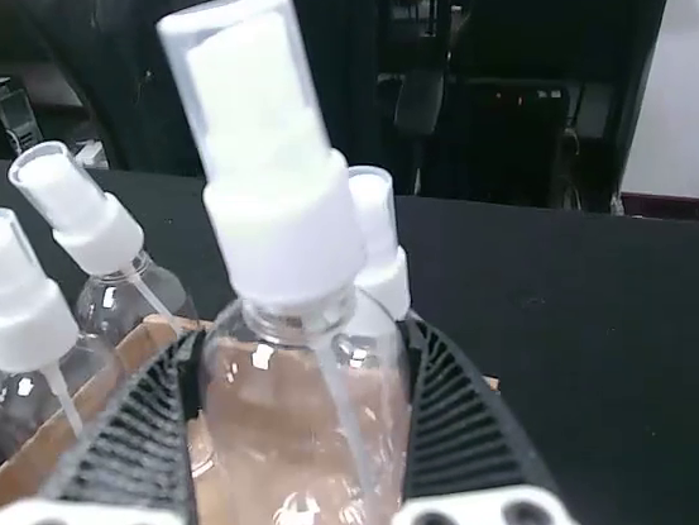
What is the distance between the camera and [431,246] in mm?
361

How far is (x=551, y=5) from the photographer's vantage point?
1430 millimetres

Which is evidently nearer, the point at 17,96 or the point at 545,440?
the point at 545,440

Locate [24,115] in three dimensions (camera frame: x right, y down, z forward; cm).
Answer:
(-89.9, -40.6, 155.9)

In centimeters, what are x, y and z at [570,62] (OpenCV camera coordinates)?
(56.7, -51.3, 148.4)

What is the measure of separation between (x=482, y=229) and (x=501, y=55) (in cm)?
130.9

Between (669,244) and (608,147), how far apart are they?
134.9cm

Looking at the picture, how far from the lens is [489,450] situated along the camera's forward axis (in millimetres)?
92

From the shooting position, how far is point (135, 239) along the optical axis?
18.3 cm

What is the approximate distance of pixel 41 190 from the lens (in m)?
0.156

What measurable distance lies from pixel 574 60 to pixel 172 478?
5.291 feet

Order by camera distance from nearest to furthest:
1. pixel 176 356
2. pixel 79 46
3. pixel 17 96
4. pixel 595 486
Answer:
1. pixel 176 356
2. pixel 595 486
3. pixel 79 46
4. pixel 17 96

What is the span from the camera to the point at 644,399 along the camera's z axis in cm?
26.3

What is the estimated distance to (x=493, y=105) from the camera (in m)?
1.505

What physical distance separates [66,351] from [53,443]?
0.102ft

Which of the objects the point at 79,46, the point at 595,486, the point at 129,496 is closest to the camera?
the point at 129,496

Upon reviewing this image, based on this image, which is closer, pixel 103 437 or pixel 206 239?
pixel 103 437

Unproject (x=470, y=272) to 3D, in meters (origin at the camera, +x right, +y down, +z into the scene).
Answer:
(0.071, 0.006, 0.338)

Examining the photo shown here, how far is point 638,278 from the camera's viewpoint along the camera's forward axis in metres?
0.323

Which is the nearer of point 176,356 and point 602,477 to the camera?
point 176,356

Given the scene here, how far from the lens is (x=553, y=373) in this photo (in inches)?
10.96

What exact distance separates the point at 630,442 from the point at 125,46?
489 millimetres
